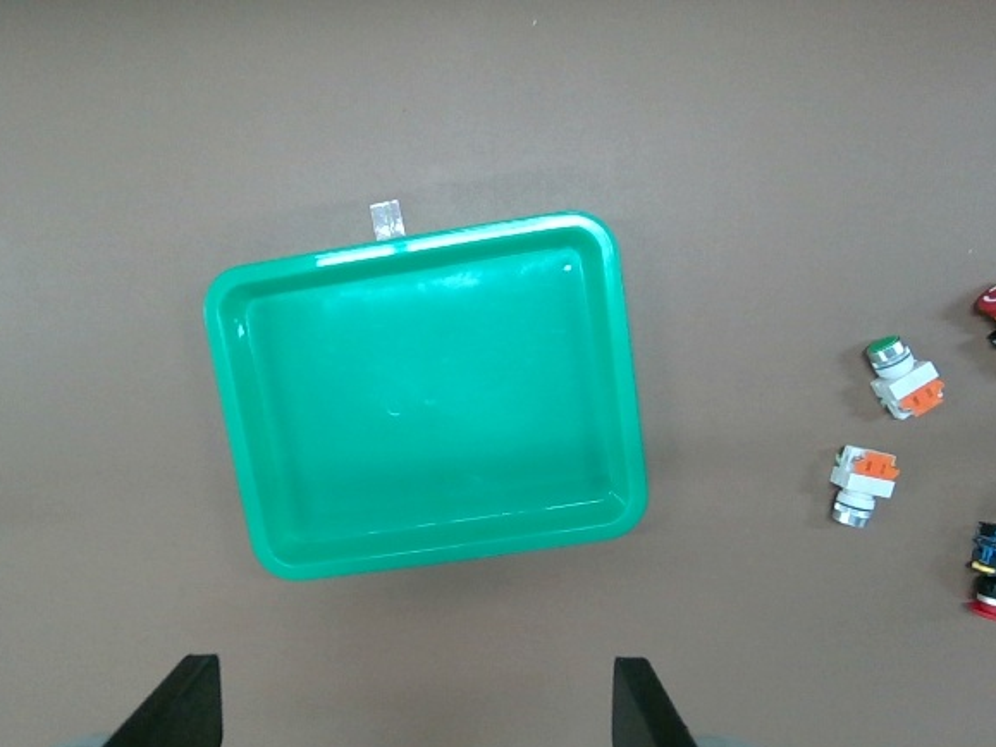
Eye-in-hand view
The direction the white buttons must move sideways to be horizontally centred in the image is left.
Moving the white buttons over to the green tray at (x=422, y=396) requires a horizontal shift in the frame to the left.
